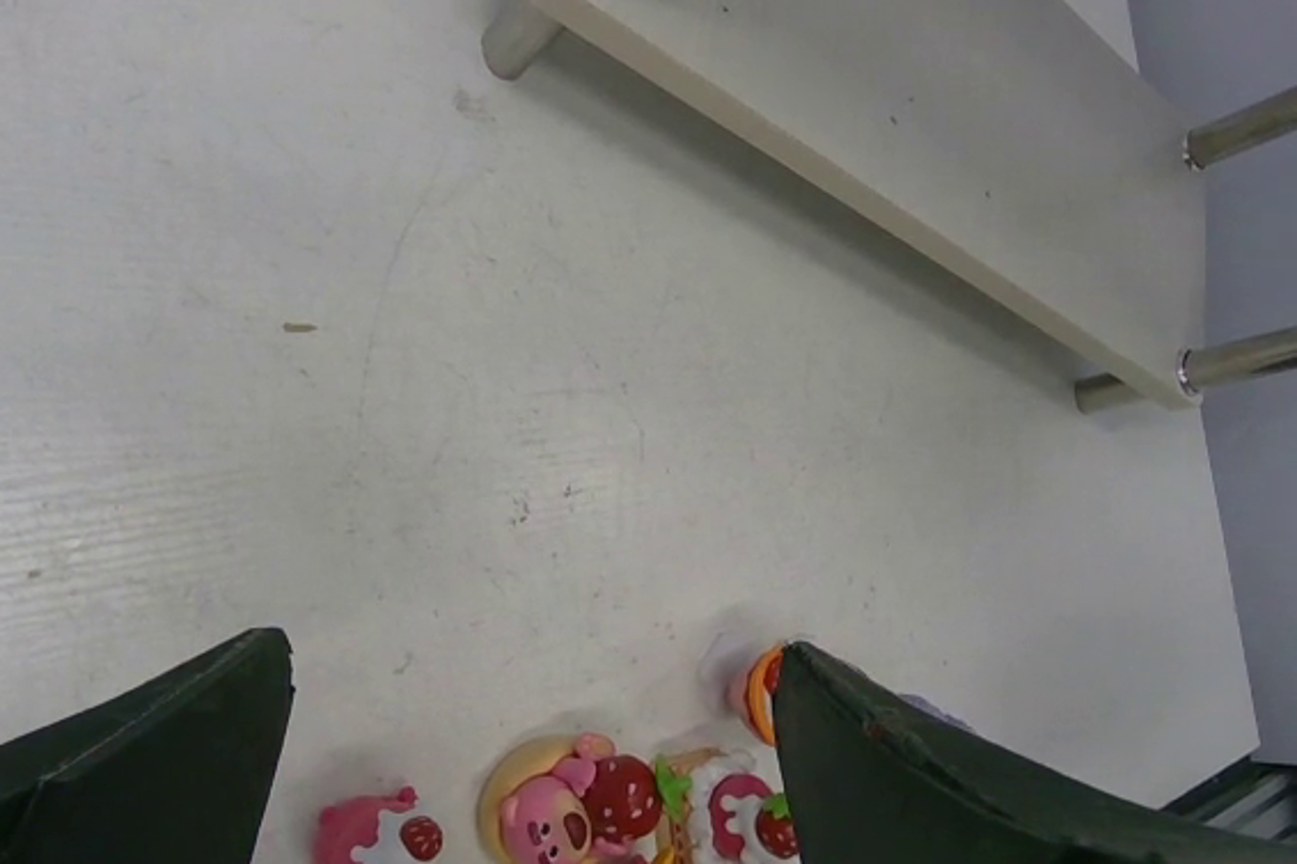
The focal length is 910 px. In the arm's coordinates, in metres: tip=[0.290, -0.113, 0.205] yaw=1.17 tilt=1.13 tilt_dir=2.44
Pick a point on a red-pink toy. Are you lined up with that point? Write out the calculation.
Red-pink toy: at (376, 846)
Going straight down, the gripper lands at: (254, 673)
Gap right in the image ≈ 0.028 m
Gap up in the image ≈ -0.052 m
Image right, in the arm's axes = (cos(yaw), sin(yaw)) = (cos(1.17), sin(1.17)) = (0.390, 0.921)
Image up, in the arm's axes = (-sin(yaw), cos(yaw)) = (-0.921, 0.390)
Move = gap right * image right + gap up * image up = 0.028 * (0.390, 0.921) + (-0.052) * (-0.921, 0.390) = (0.059, 0.006) m
Goal = tip + move = (0.290, -0.113) + (0.059, 0.006) = (0.349, -0.107) m
Length of the move = sqrt(0.059^2 + 0.006^2) = 0.059 m
Lined up (within 0.02 m)? 0.059 >= 0.02, so no
